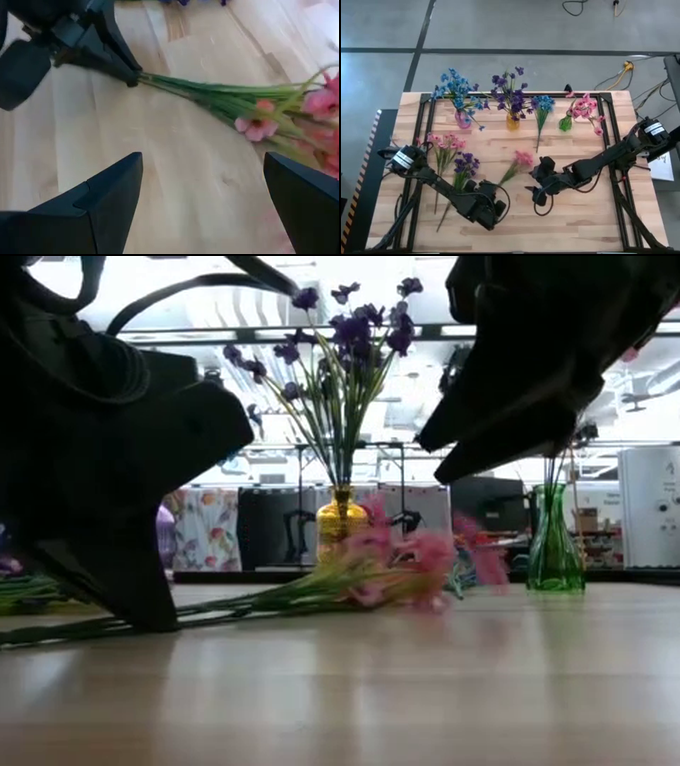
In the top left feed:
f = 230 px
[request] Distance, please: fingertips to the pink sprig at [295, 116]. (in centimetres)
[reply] roughly 12.0 cm
